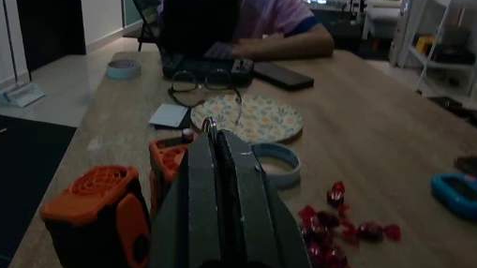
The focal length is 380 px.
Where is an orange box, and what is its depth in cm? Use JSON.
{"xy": [100, 230], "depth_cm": 31.0}
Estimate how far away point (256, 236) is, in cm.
6.9
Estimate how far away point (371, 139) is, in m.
0.598
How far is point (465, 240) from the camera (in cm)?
39.6
